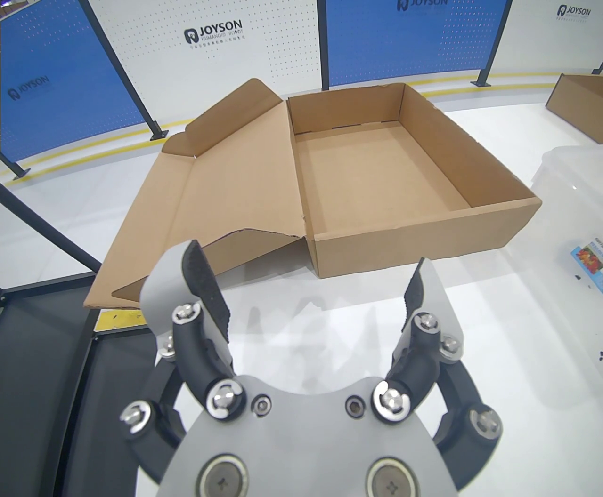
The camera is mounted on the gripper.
Which is farther from the spot the photo was taken from, pixel (478, 96) or pixel (230, 47)?
Answer: pixel (478, 96)
Which is farther from the spot the photo was taken from, pixel (351, 84) or pixel (97, 187)?
Answer: pixel (351, 84)
Which is farther from the spot the photo was taken from, pixel (338, 462) or pixel (66, 122)?
Answer: pixel (66, 122)
